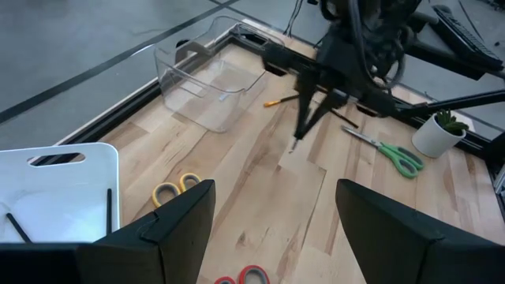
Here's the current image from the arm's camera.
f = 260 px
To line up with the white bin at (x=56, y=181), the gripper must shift left.
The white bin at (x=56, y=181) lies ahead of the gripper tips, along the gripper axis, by 198 millimetres.
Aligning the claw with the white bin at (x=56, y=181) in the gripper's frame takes 271 millimetres left and 104 millimetres down.
